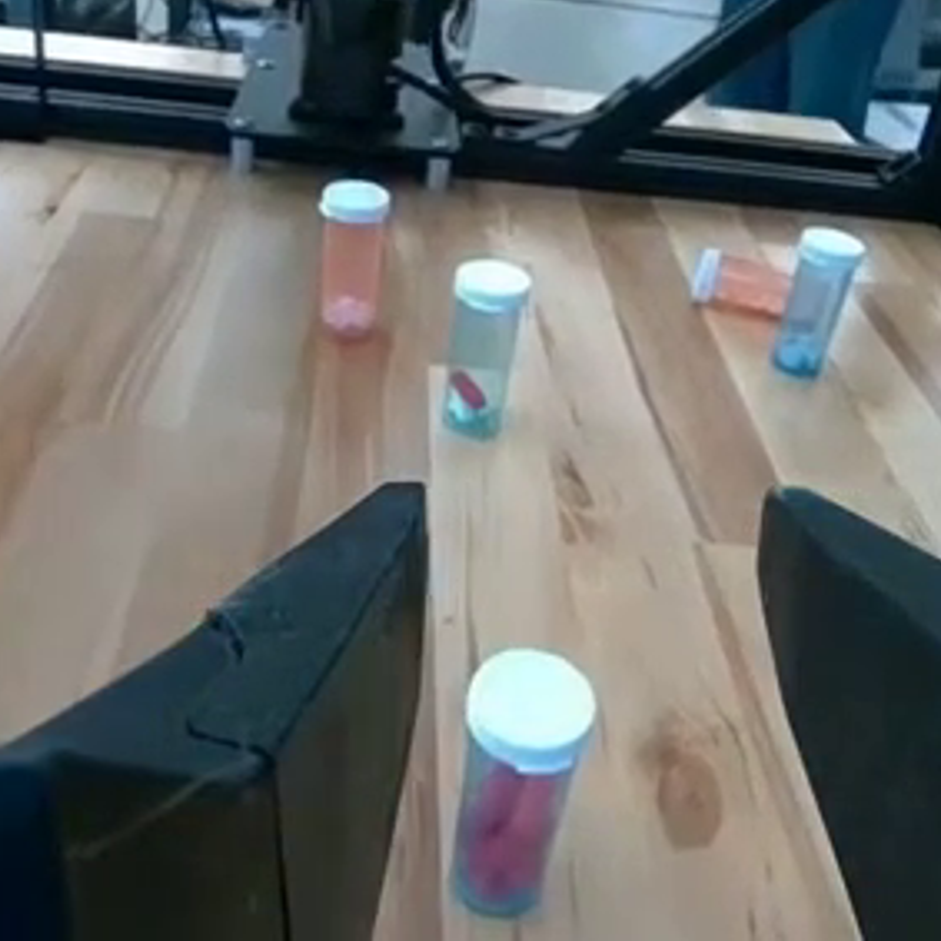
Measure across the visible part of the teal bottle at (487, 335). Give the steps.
Real span ≈ 6.7 cm
Opposite edges: (479, 437), (494, 262)
Span in the image = sqrt((494 - 479)^2 + (437 - 262)^2) = 176 px
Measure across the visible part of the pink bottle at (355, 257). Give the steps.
Real span ≈ 6.6 cm
Opposite edges: (355, 181), (355, 337)
Span in the image = 337 - 181 = 156 px
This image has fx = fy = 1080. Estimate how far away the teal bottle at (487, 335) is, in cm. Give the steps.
Depth = focal length * real span / span in the image = 1080 * 6.7 / 176 = 41.1 cm
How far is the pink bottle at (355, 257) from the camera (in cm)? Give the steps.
Depth = focal length * real span / span in the image = 1080 * 6.6 / 156 = 45.7 cm
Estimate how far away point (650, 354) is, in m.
0.476
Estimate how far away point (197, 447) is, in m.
0.375
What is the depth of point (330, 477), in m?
0.371
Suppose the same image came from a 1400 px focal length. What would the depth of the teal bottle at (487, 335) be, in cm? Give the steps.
Depth = focal length * real span / span in the image = 1400 * 6.7 / 176 = 53.3 cm
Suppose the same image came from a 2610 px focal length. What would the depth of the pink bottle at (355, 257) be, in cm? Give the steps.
Depth = focal length * real span / span in the image = 2610 * 6.6 / 156 = 110.4 cm
